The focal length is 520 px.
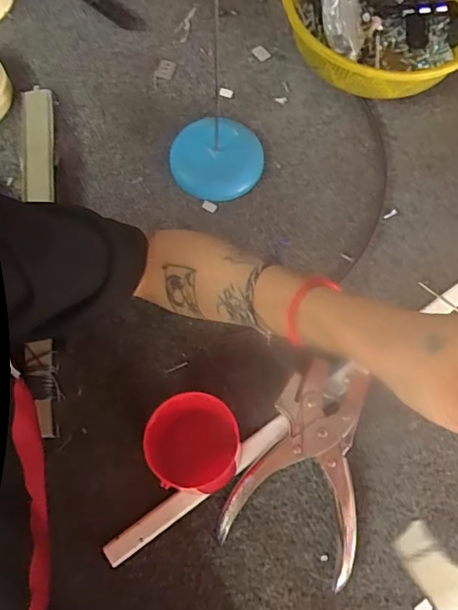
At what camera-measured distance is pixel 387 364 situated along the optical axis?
22.2 cm

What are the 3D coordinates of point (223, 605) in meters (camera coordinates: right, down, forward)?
(-0.004, 0.216, 0.373)

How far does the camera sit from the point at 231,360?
16.72 inches

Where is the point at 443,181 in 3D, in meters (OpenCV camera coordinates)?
(0.205, -0.118, 0.493)

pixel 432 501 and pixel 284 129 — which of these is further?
pixel 284 129

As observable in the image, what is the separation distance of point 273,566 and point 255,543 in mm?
20

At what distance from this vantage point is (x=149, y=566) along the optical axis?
377 mm

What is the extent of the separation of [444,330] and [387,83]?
1.083ft

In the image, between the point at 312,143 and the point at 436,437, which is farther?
the point at 312,143

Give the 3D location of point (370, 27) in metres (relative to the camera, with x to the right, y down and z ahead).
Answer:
(0.141, -0.276, 0.515)

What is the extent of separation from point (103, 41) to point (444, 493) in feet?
1.71

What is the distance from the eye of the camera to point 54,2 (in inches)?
21.00

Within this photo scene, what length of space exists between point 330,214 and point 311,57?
152 millimetres

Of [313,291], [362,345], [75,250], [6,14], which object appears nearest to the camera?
[362,345]

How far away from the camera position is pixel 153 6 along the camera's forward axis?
53.8 cm

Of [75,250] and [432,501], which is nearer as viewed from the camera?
[75,250]

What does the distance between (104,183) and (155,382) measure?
189 mm

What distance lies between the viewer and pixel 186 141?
18.81 inches

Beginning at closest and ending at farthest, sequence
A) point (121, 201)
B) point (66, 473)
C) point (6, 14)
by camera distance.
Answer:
point (66, 473) < point (121, 201) < point (6, 14)

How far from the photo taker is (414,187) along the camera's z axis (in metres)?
0.49

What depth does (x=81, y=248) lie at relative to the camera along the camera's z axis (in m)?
0.34

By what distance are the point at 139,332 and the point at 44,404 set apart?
0.09 m

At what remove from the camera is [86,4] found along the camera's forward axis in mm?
527
